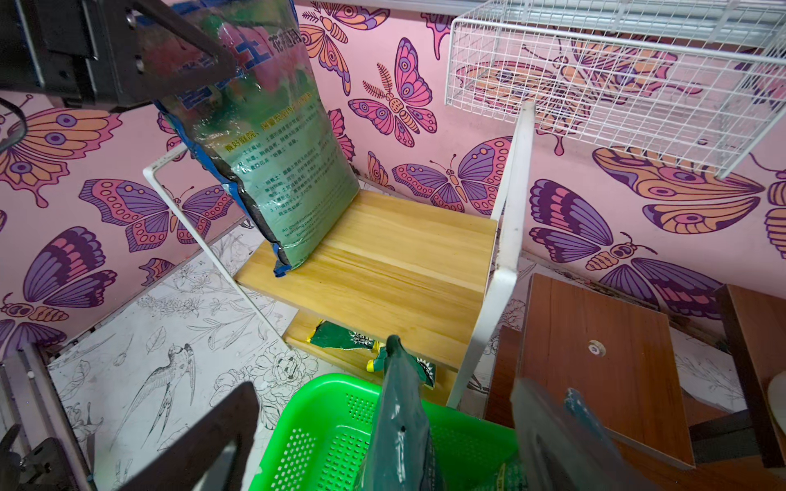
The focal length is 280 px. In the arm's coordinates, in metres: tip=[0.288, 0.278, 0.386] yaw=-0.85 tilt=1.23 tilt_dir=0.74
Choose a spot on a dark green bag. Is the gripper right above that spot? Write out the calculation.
Dark green bag: at (399, 425)
Spot straight below the gripper: (393, 444)
Gap right in the picture: about 0.003 m
Gap up in the picture: about 0.008 m
Picture right, in the arm's axes = (cos(yaw), sin(yaw)) = (cos(-0.85), sin(-0.85)) = (0.660, -0.751)
Picture up, in the arm's axes = (-sin(yaw), cos(yaw)) = (0.751, 0.660)
Move = gap right * picture right + gap up * picture up = 0.003 * (0.660, -0.751) + 0.008 * (0.751, 0.660) = (0.008, 0.003) m
Target = tip + move = (0.288, 0.278) + (0.008, 0.003) = (0.296, 0.281) m
Distance to move = sqrt(0.008^2 + 0.003^2) = 0.009 m
Lined up (within 0.02 m)? 0.009 < 0.02, so yes
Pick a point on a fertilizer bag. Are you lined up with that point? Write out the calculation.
Fertilizer bag: at (276, 170)
Spot straight below the gripper: (393, 444)
Gap right in the picture: about -0.112 m
Gap up in the picture: about 0.205 m
Picture right, in the arm's axes = (cos(yaw), sin(yaw)) = (cos(-0.85), sin(-0.85)) = (0.660, -0.751)
Picture up, in the arm's axes = (-sin(yaw), cos(yaw)) = (0.751, 0.660)
Move = gap right * picture right + gap up * picture up = -0.112 * (0.660, -0.751) + 0.205 * (0.751, 0.660) = (0.080, 0.219) m
Target = tip + move = (0.288, 0.278) + (0.080, 0.219) = (0.368, 0.497) m
Distance to move = sqrt(0.080^2 + 0.219^2) = 0.233 m
Lined up (within 0.02 m)? 0.233 >= 0.02, so no
